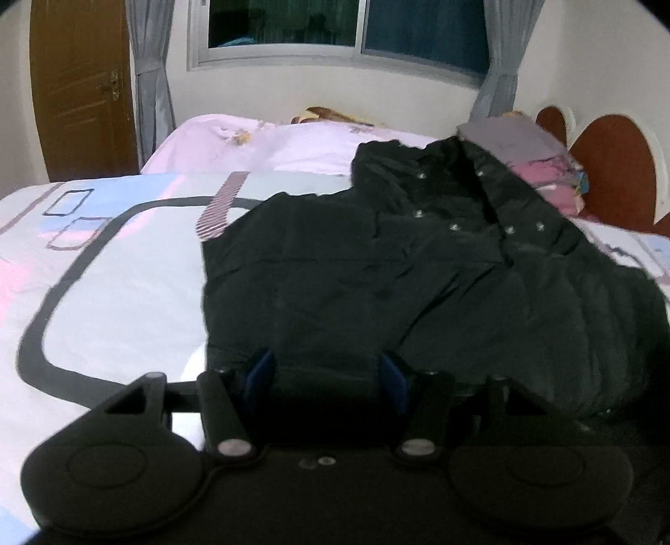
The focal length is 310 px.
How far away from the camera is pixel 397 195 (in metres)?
0.276

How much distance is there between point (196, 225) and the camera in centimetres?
29.2

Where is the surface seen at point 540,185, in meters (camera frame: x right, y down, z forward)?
(0.851, -0.403, 1.007)

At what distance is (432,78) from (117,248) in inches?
67.01

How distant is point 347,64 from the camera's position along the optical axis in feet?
4.268

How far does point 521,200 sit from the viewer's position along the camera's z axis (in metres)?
0.285

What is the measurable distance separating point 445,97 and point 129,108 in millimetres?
1739

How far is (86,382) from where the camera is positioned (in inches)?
6.25

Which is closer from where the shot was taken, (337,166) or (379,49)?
(337,166)

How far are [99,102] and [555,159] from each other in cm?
230.6

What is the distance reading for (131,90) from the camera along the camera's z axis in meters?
1.165

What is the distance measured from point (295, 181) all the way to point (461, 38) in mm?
1660

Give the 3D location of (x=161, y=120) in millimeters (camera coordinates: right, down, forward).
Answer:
(-854, -831, 1246)

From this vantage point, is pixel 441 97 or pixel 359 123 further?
pixel 441 97

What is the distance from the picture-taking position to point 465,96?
4.572ft

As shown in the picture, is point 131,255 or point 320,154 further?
point 320,154

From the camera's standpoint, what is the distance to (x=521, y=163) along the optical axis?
1.026 metres

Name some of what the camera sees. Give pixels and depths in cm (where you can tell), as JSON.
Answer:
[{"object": "door", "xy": [79, 87]}, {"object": "pink quilt", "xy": [268, 146], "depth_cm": 63.0}, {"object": "red headboard", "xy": [616, 167]}, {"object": "large black jacket", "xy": [377, 268]}]
